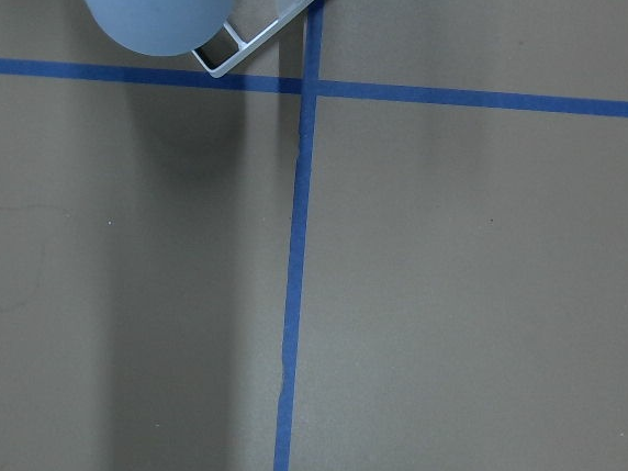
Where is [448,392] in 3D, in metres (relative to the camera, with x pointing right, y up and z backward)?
(0.092, -0.107, -0.349)

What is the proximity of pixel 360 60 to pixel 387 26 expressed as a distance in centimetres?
2.8

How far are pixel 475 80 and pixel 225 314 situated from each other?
0.228 m

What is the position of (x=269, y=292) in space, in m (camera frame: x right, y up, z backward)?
(-0.030, -0.038, -0.341)

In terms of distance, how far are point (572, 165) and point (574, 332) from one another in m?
0.113

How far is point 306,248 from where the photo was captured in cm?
34.0

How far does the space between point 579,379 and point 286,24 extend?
30.9 centimetres

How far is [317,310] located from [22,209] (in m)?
0.208

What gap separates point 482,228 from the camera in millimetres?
340

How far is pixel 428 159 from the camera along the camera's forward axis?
0.336 m

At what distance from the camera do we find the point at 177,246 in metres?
0.338

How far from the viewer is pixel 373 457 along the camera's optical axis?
1.156ft

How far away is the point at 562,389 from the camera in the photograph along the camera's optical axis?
1.146 feet

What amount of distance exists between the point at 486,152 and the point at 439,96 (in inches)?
1.91

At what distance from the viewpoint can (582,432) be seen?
1.155 feet

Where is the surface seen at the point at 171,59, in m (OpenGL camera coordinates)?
(-0.093, 0.115, -0.328)

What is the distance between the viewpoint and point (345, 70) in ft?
1.085

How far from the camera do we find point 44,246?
33.7 cm
